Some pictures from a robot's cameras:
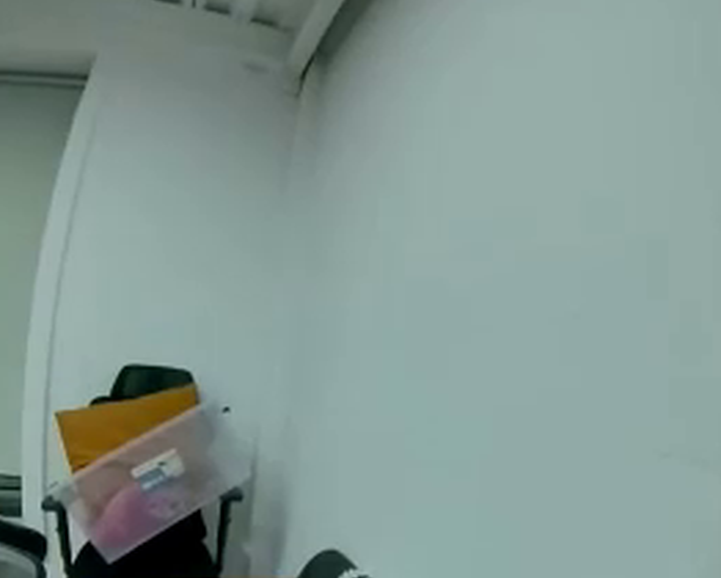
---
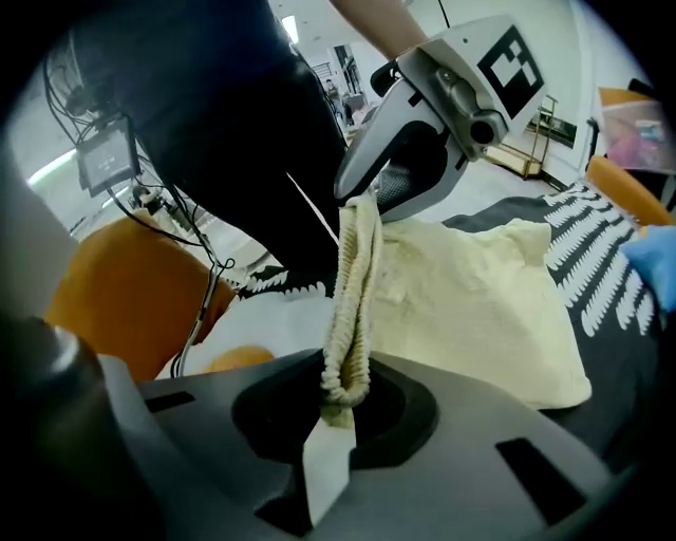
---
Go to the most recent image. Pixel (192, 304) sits nine inches from the camera.
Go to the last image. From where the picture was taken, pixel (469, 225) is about ten inches away.
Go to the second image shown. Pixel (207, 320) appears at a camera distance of ten inches.
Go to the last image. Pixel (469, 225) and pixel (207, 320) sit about twenty-one inches from each other.
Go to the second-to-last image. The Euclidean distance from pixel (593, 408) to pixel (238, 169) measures seventy-two inches.
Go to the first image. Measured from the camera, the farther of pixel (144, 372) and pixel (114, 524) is pixel (144, 372).
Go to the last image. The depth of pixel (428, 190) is four inches.
